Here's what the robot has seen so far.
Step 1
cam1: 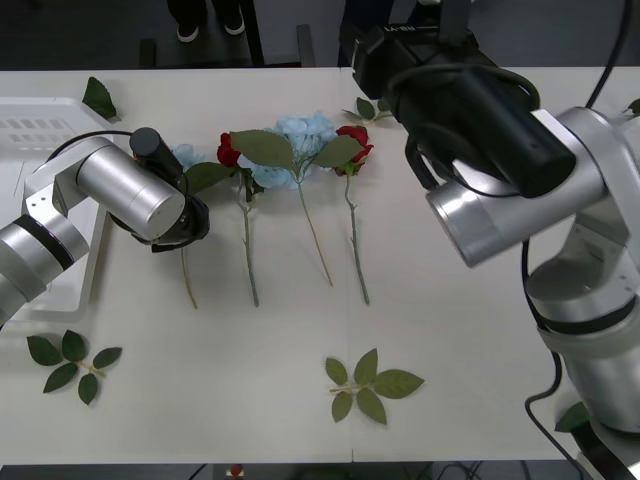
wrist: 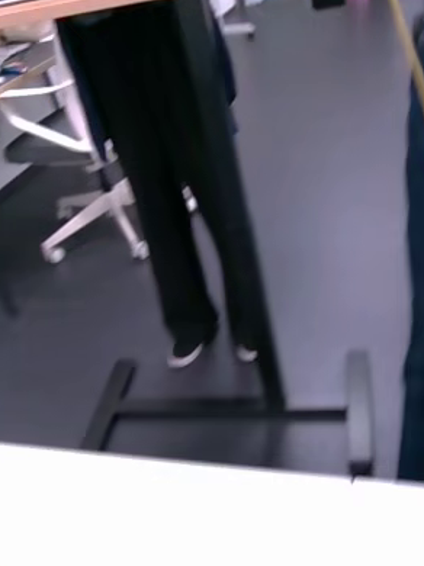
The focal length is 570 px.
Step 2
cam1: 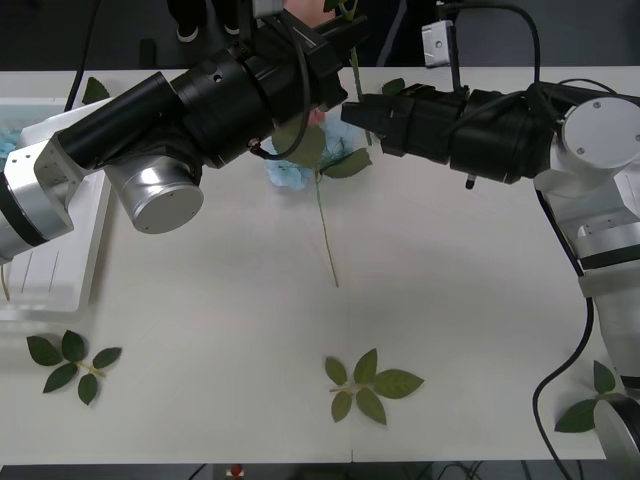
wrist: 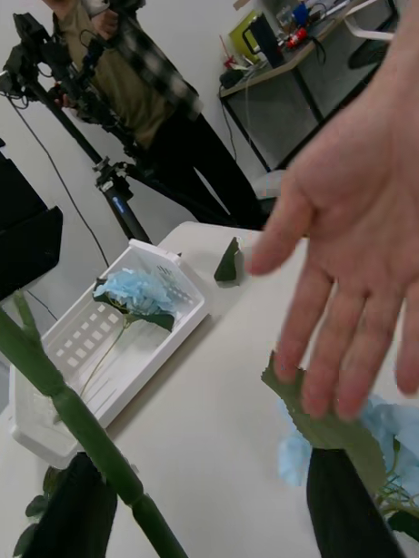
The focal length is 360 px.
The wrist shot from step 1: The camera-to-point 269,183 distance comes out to 8.5 ft.
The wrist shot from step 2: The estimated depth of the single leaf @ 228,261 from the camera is 2.1 ft.
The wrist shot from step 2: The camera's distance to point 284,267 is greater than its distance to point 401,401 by 0.8 ft.
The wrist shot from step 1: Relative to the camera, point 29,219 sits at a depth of 9.3 ft.
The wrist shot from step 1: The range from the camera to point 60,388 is 5.9 ft.
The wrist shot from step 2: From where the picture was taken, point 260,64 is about 6.7 ft away.
